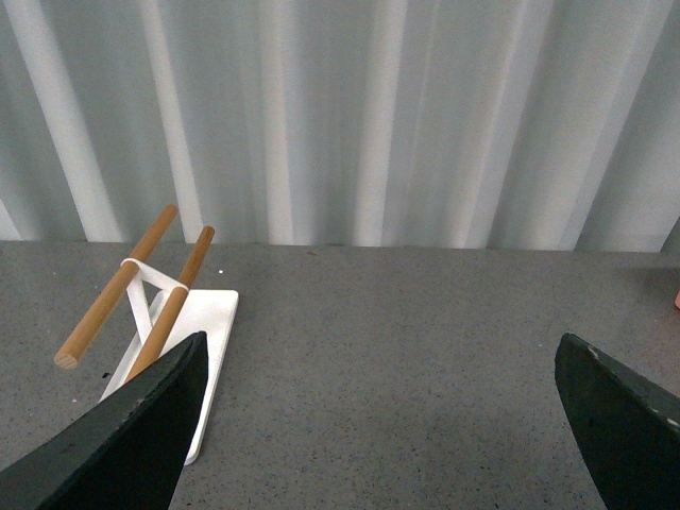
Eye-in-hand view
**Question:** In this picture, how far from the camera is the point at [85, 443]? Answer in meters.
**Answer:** 0.064

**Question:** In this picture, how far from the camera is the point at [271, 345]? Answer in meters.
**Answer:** 0.495

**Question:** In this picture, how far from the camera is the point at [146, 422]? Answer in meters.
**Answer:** 0.072

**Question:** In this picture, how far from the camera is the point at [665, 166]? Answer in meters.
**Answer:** 0.647

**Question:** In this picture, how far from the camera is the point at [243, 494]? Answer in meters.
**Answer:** 0.346

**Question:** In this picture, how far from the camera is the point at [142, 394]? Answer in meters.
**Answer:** 0.075

